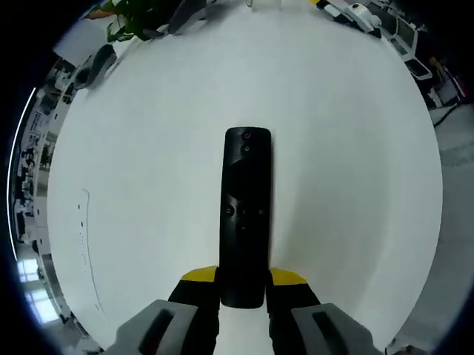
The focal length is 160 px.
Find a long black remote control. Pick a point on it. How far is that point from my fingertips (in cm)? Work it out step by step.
Where the fingertips would meet: pixel (242, 249), depth ≈ 12.4 cm
Long black remote control: pixel (242, 275), depth ≈ 10.1 cm
Forward = object depth - fingertip depth = 10.1 - 12.4 = -2.3 cm
Right of the fingertips ≈ 0.1 cm
Down from the fingertips ≈ 1.2 cm
Distance = sqrt(forward^2 + right^2 + down^2) = sqrt((-2.3)^2 + 0.1^2 + 1.2^2) = 2.6 cm
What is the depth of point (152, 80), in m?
0.162
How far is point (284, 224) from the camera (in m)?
0.125
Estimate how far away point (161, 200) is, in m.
0.140
